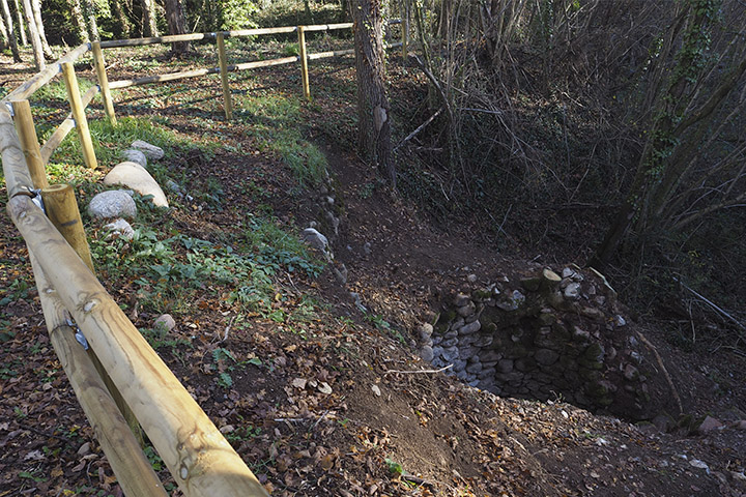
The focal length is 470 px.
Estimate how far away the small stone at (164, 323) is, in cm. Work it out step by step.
Endpoints: (153, 323), (176, 323)
True size ≈ 14.9 cm
Size in pixels = 176 - 153 = 23 px
Depth = focal length · true size / size in pixels = 470 · 14.9 / 23 = 304.5 cm
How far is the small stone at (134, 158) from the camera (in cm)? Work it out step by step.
Endpoints: (122, 152), (147, 161)
True size ≈ 29.9 cm
Size in pixels = √((147 - 122)² + (161 - 152)²) = 27 px
Depth = focal length · true size / size in pixels = 470 · 29.9 / 27 = 520.5 cm
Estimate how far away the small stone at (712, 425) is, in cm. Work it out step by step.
Endpoints: (699, 426), (723, 426)
True size ≈ 28.5 cm
Size in pixels = 723 - 699 = 24 px
Depth = focal length · true size / size in pixels = 470 · 28.5 / 24 = 558.1 cm
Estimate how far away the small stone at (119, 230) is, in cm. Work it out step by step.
Endpoints: (103, 226), (135, 233)
True size ≈ 26.7 cm
Size in pixels = √((135 - 103)² + (233 - 226)²) = 33 px
Depth = focal length · true size / size in pixels = 470 · 26.7 / 33 = 380.3 cm
